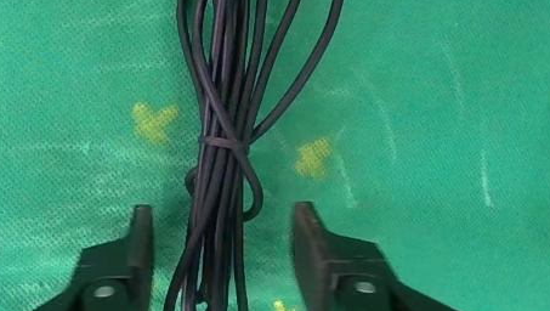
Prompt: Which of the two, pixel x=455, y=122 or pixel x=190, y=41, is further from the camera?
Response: pixel x=455, y=122

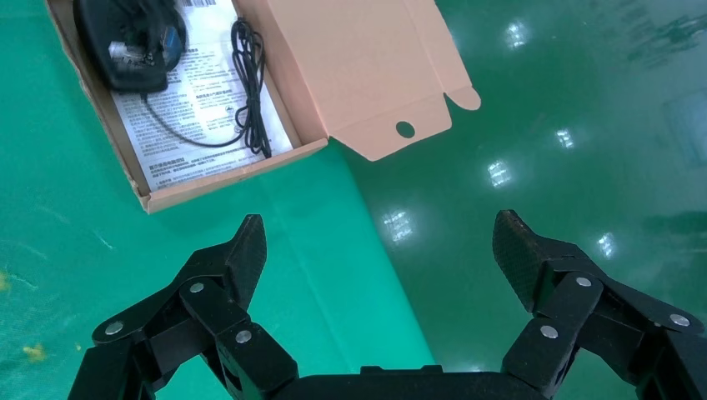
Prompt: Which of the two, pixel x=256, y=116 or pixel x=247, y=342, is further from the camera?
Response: pixel x=256, y=116

